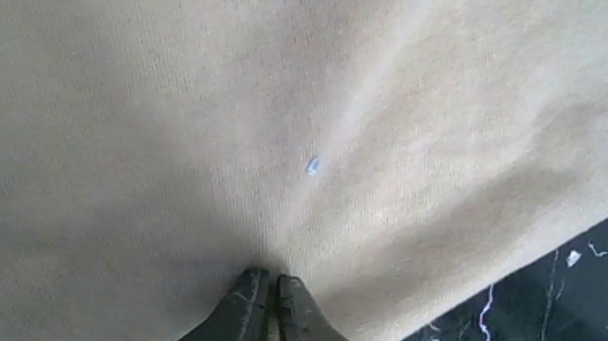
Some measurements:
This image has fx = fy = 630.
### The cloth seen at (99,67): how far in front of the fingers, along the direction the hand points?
The cloth seen at (99,67): 0.8 cm.

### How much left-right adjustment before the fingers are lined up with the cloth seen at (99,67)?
Around 2.9 cm to the left.

